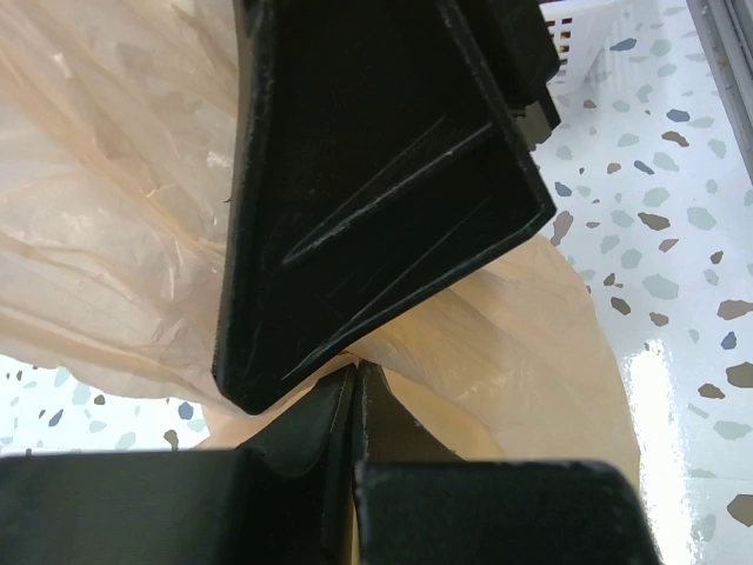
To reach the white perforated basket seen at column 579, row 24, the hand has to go right.
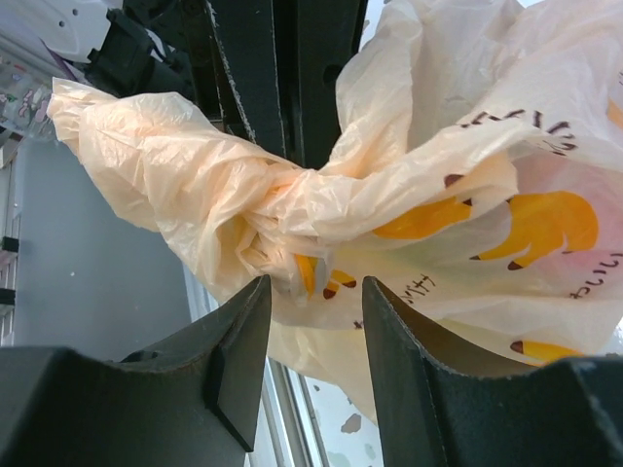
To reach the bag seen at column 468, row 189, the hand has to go right.
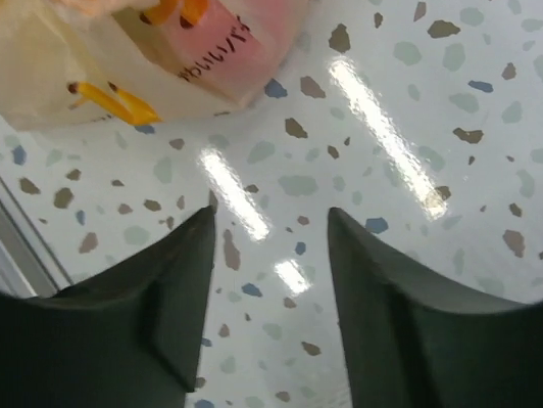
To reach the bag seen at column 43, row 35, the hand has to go left.
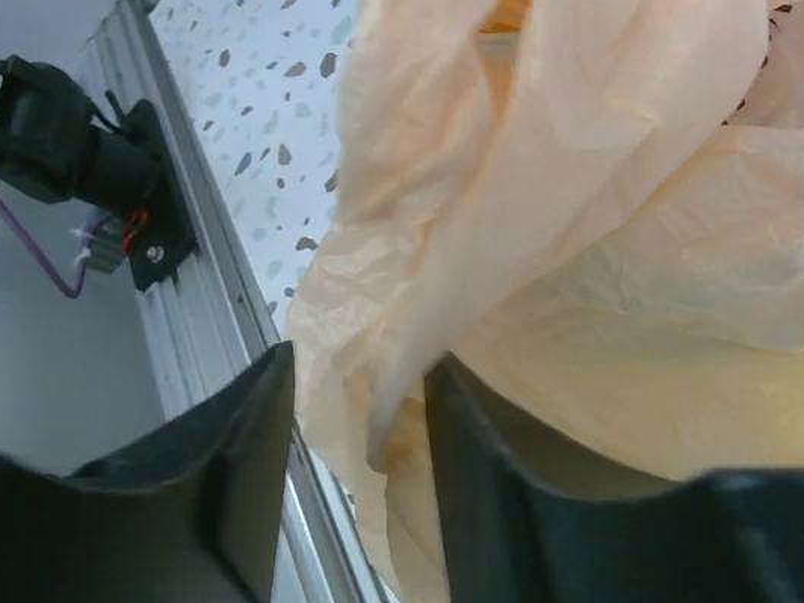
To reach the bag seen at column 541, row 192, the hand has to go right.
